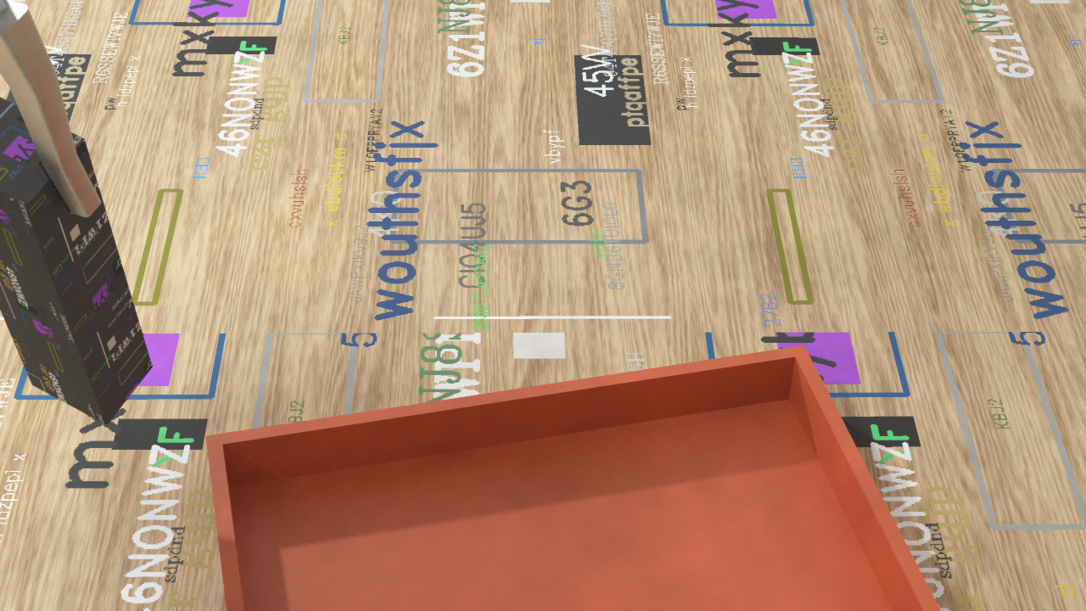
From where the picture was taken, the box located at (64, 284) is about 703 mm away.
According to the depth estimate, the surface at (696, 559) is 835 mm from the camera.
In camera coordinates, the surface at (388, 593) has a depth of 816 mm.
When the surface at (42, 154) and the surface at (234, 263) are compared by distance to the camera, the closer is the surface at (42, 154).
